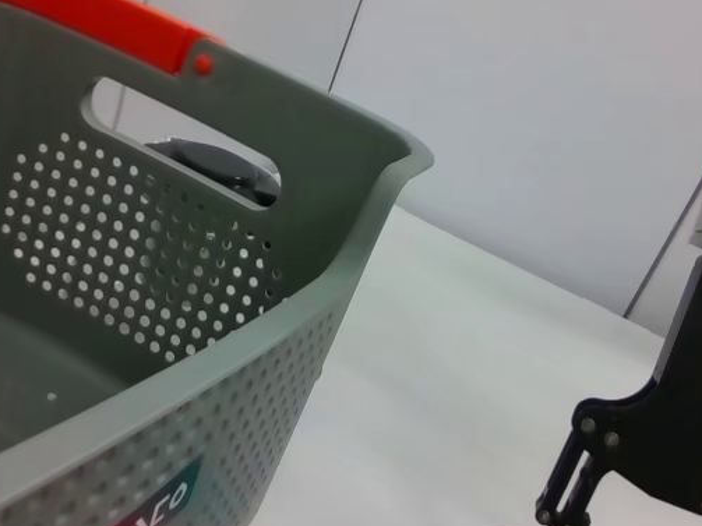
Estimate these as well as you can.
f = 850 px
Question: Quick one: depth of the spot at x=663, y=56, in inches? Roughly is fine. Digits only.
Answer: 32

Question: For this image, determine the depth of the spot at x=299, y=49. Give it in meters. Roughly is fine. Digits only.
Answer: 0.84

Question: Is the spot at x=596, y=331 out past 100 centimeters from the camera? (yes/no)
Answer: No.

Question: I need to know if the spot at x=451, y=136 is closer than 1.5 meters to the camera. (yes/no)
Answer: Yes.

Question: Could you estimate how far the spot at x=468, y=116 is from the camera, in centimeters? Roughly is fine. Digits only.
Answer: 89

